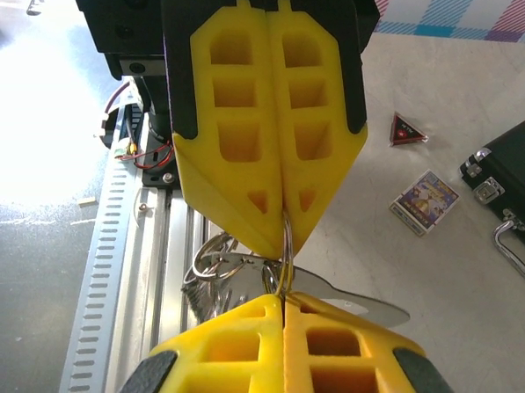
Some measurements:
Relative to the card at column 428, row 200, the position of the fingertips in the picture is lower.
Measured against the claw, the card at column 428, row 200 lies right.
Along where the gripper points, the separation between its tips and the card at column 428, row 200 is 0.35 m.
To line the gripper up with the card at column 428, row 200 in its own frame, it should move 0.20 m right and 0.16 m down.
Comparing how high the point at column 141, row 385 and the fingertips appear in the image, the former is lower.
